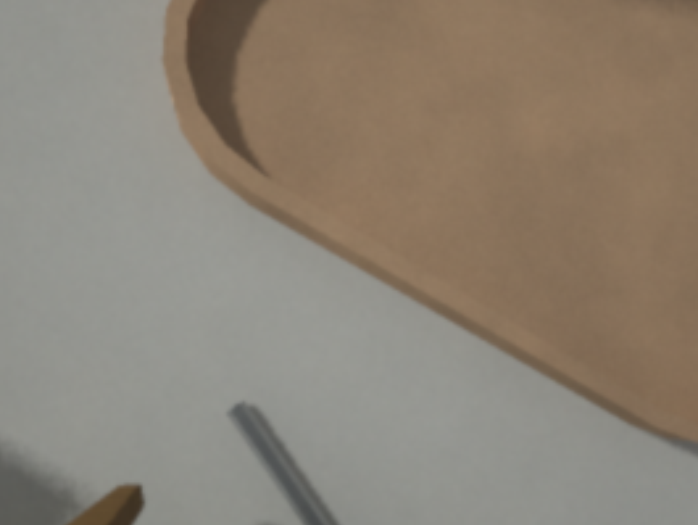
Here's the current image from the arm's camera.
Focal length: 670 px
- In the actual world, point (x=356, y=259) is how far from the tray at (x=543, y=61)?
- 0.070 metres.
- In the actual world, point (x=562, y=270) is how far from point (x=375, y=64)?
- 0.064 metres.
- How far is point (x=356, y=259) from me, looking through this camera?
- 0.142 metres.
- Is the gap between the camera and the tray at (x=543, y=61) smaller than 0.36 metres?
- Yes.
